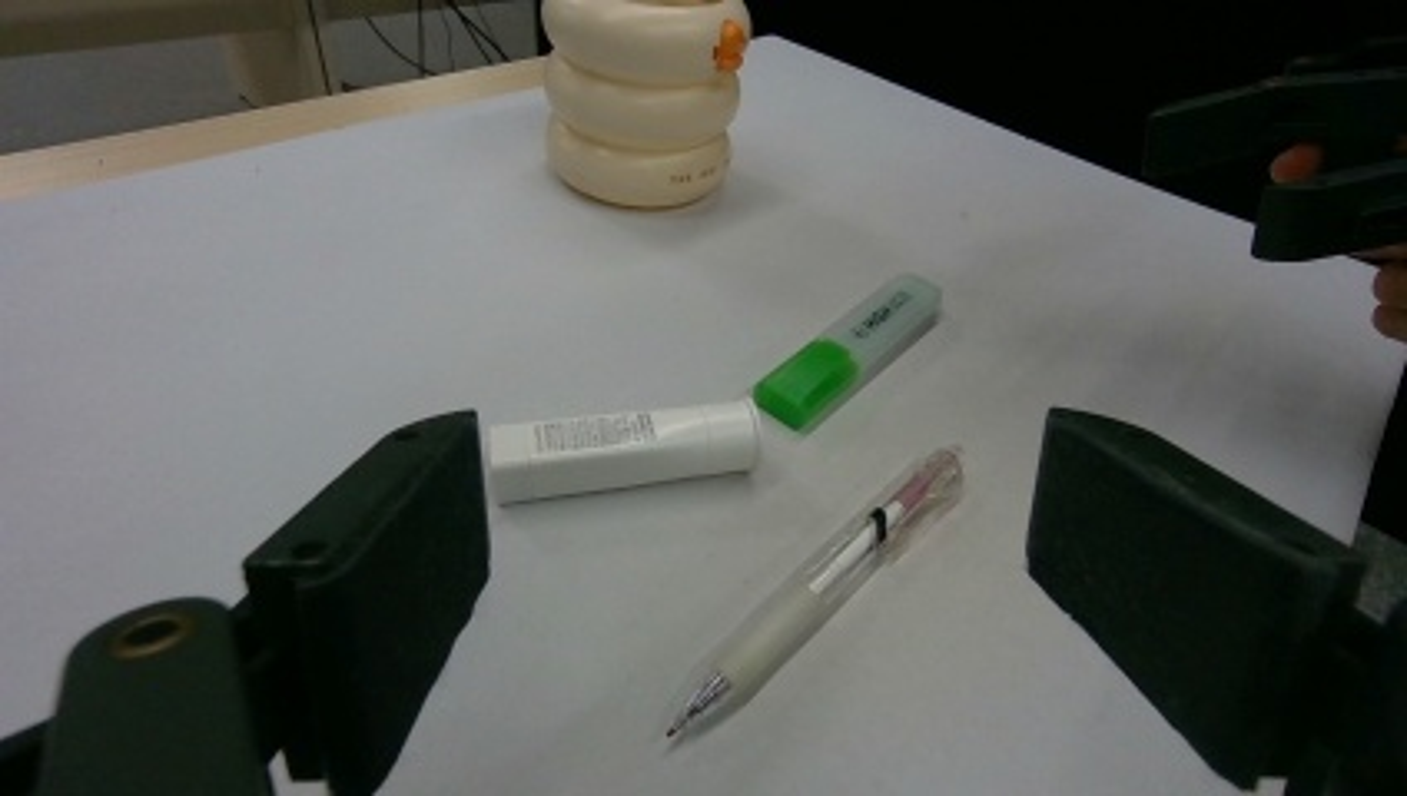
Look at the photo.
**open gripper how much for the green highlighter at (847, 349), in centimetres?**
Edge to edge, the green highlighter at (847, 349) spans 2.8 centimetres.

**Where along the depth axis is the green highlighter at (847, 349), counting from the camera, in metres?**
Seen from the camera, the green highlighter at (847, 349) lies at a depth of 0.295 metres.

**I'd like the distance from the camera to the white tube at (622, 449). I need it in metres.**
The z-distance from the camera to the white tube at (622, 449) is 0.231 metres.

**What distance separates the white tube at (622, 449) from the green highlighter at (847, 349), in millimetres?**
Measured in 3D, the distance from the white tube at (622, 449) to the green highlighter at (847, 349) is 113 millimetres.

